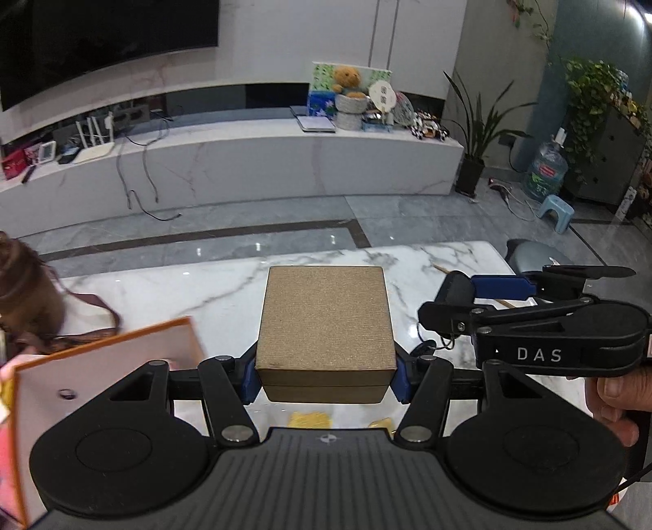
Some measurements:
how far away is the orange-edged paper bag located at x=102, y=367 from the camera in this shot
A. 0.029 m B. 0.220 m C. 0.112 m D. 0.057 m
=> B
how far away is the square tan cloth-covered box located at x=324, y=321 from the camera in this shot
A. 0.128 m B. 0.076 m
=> A
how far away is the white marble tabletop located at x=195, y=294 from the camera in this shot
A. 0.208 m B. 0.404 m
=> B
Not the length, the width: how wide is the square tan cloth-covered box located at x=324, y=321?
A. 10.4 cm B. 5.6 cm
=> B
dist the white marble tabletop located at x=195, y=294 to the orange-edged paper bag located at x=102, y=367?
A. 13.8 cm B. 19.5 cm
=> B
